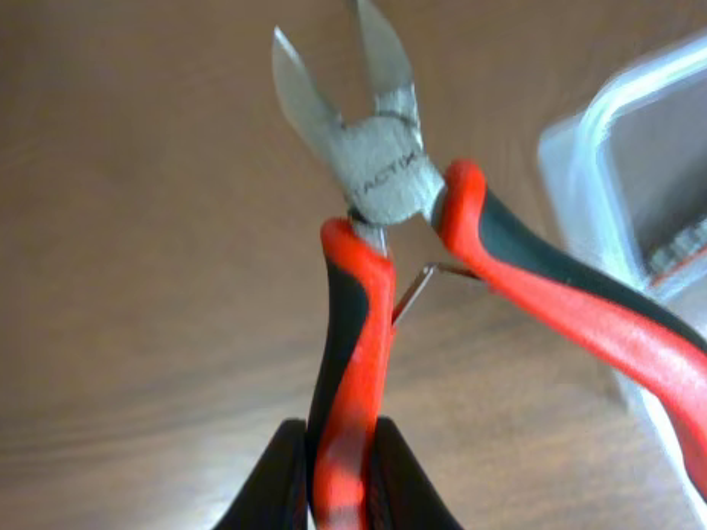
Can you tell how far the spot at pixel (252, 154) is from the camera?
26.1 cm
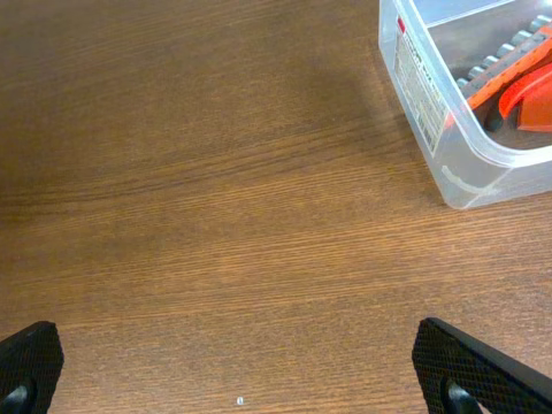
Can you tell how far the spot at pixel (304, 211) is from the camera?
28.8 cm
